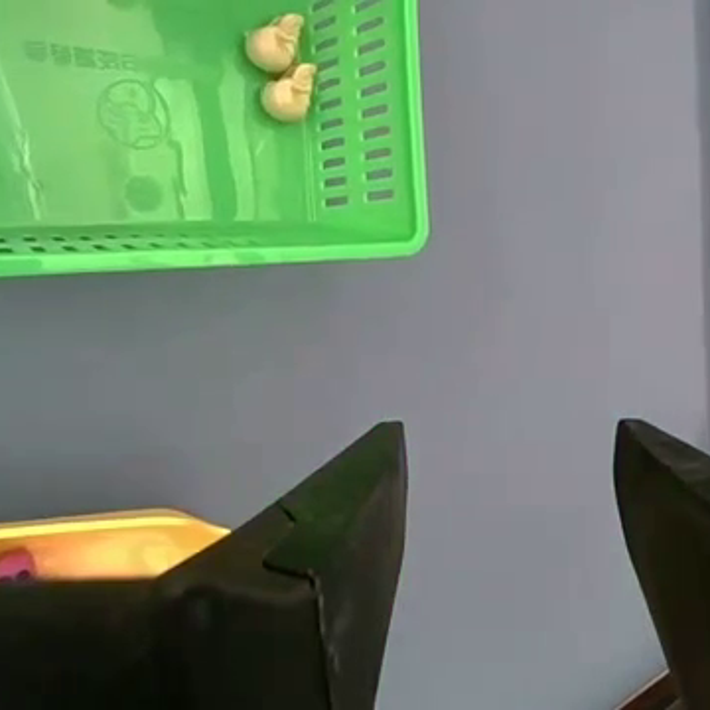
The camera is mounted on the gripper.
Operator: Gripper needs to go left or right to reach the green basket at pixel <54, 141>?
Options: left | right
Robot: left
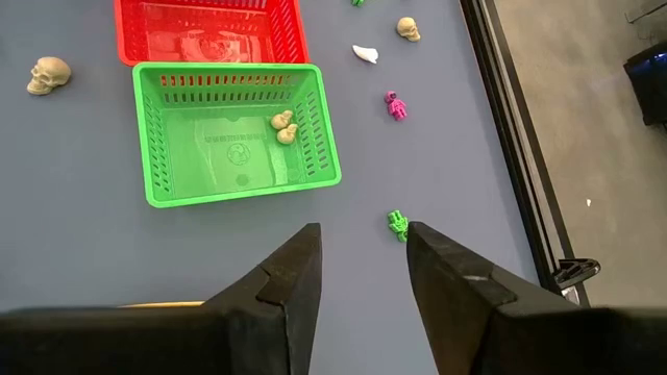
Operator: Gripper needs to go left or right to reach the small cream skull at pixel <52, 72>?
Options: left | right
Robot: left
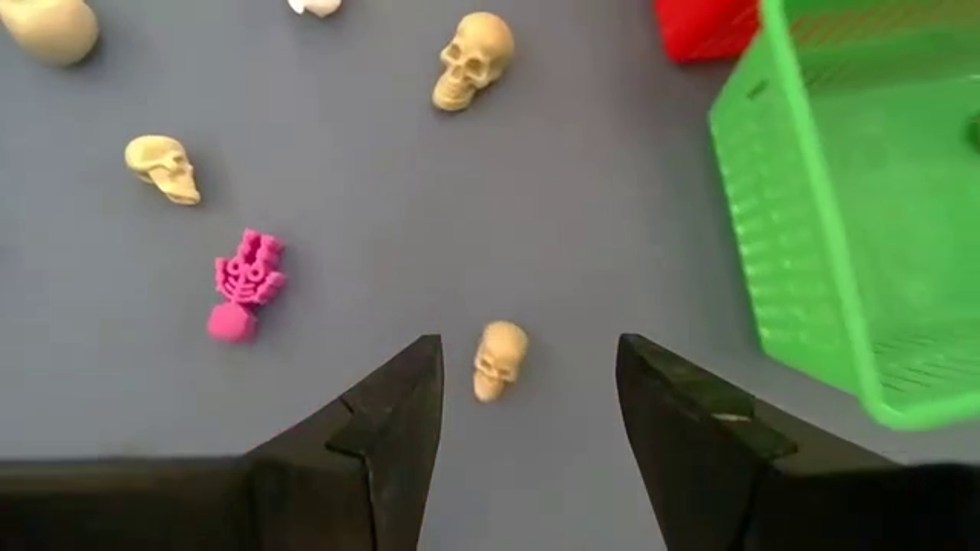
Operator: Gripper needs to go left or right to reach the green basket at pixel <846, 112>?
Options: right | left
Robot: right
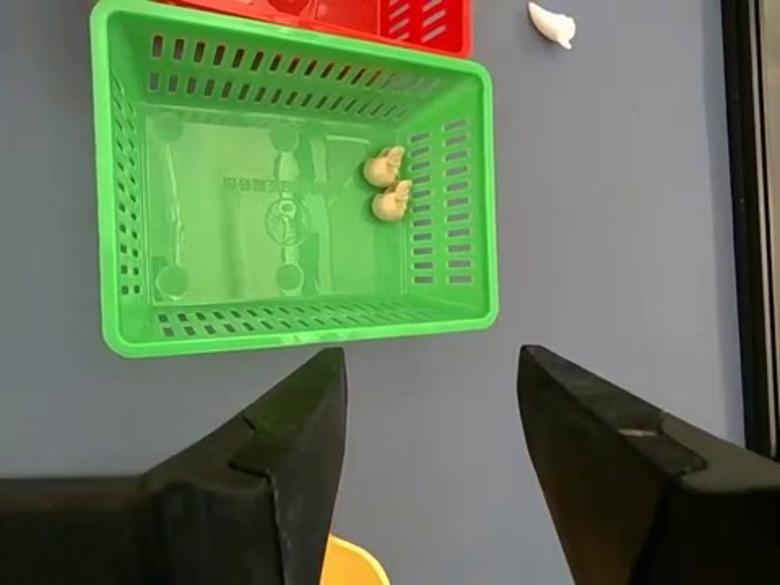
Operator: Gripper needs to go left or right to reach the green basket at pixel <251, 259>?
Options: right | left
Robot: left
